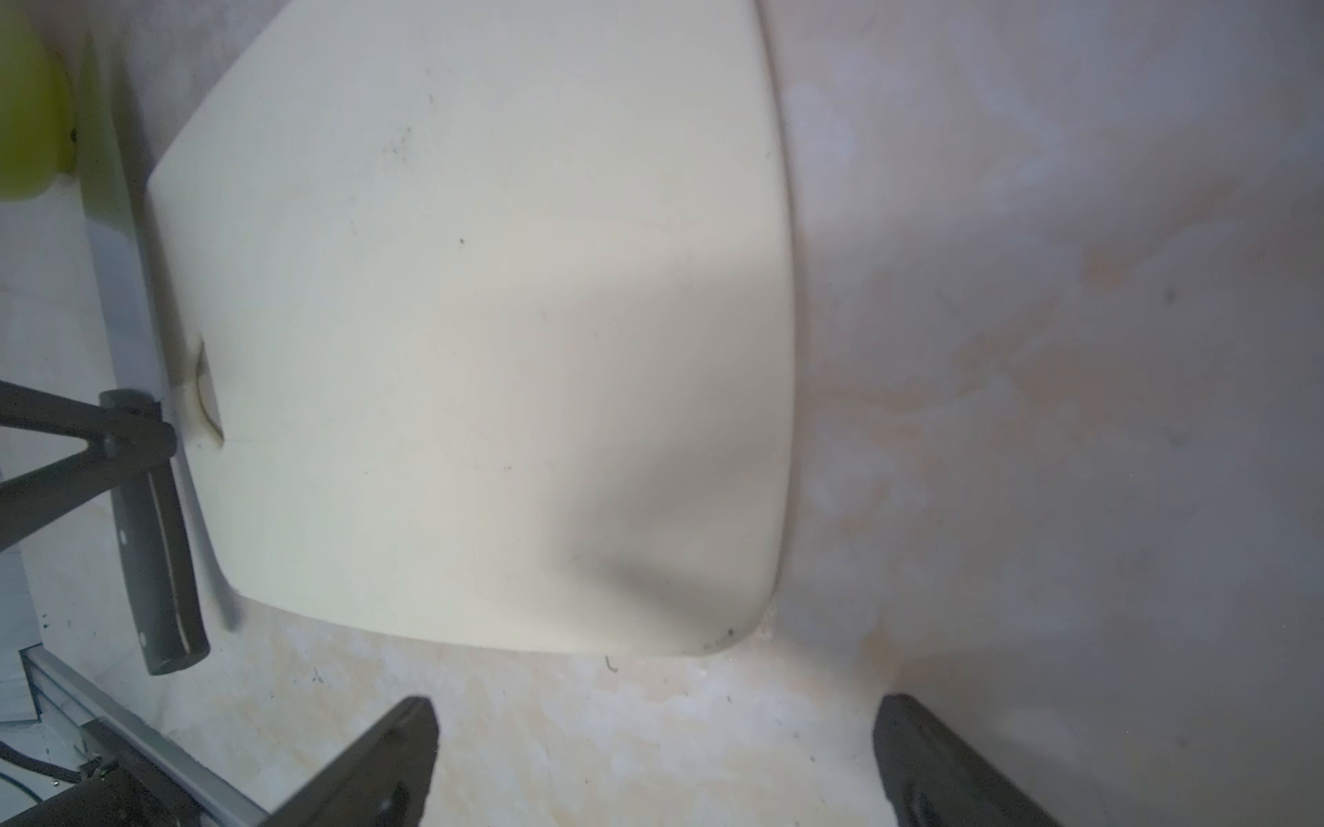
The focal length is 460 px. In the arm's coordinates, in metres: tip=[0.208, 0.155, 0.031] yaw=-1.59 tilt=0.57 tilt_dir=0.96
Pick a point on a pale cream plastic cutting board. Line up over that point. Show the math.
Pale cream plastic cutting board: at (466, 199)
Where the gripper would land: (696, 639)
Error right in the picture ~ -0.062 m
Error up in the picture ~ 0.100 m
Picture right, in the arm's axes = (cos(yaw), sin(yaw)) = (cos(-1.59), sin(-1.59)) = (-0.019, -1.000)
Picture up, in the arm's axes = (-sin(yaw), cos(yaw)) = (1.000, -0.019)
Move = error right * picture right + error up * picture up = -0.062 * (-0.019, -1.000) + 0.100 * (1.000, -0.019) = (0.101, 0.060) m
Goal = tip + move = (0.208, 0.155) + (0.101, 0.060) = (0.309, 0.215) m
Distance to move = sqrt(0.101**2 + 0.060**2) = 0.117 m
Lined up to begin with (within 0.02 m)? 0.117 >= 0.02, so no
